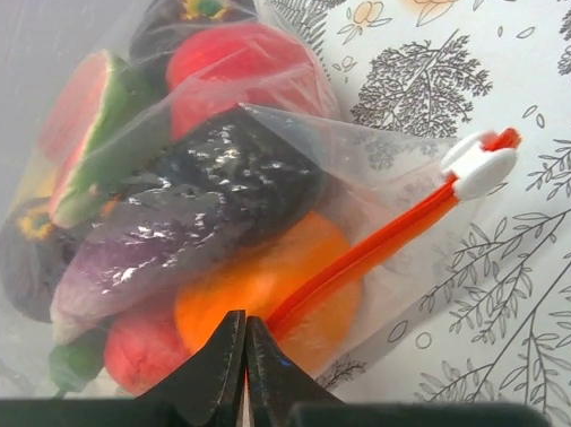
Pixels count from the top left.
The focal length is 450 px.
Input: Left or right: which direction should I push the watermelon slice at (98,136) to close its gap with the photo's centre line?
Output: Right.
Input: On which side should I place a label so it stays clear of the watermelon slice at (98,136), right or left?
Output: Right.
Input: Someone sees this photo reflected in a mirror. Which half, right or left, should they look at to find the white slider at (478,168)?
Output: Left.
